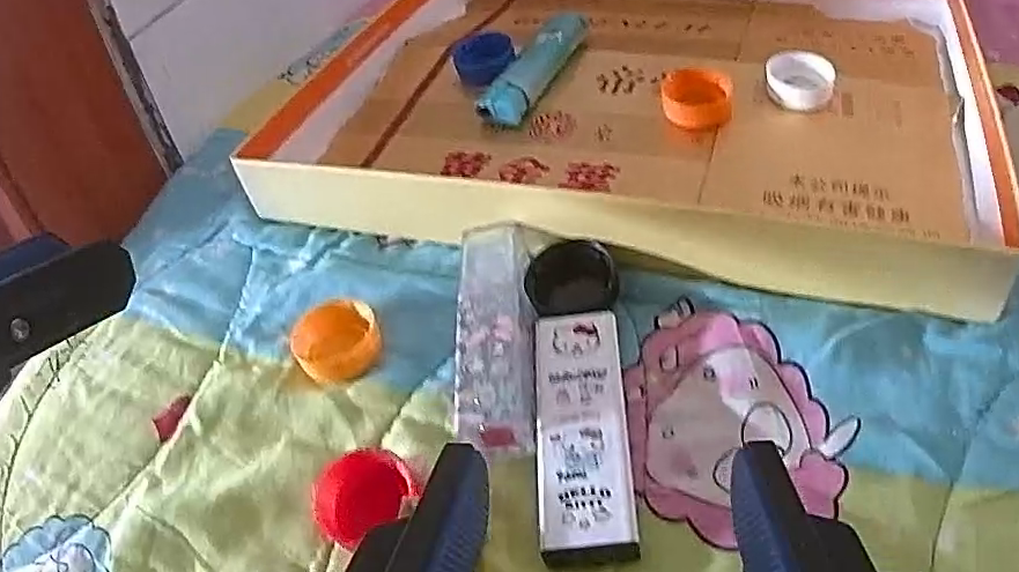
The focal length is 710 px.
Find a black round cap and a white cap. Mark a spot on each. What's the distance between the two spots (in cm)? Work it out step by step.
Black round cap: pixel (573, 274), depth ~ 23.3 cm
White cap: pixel (799, 79), depth ~ 30.8 cm
Gap in the image plane ~ 13.3 cm
Depth gap = 30.8 - 23.3 = 7.5 cm
Total distance = sqrt(gap in the image plane**2 + depth gap**2) = sqrt(13.3**2 + 7.5**2) = 15.3 cm
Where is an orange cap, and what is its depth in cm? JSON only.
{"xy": [698, 96], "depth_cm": 30.7}
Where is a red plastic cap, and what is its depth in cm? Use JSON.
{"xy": [360, 495], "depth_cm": 18.8}
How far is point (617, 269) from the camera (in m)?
0.24
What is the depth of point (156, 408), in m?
0.22
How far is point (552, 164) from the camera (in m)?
0.29
